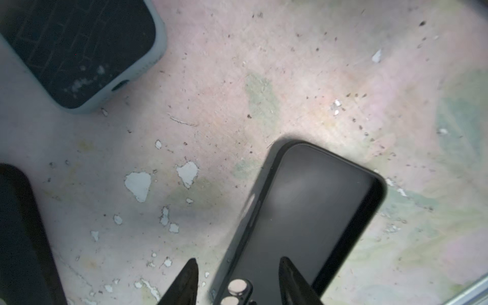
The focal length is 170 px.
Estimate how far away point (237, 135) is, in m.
0.107
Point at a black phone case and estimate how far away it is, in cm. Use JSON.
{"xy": [321, 197], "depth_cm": 11.8}
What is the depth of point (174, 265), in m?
0.134
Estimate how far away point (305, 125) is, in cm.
10.5
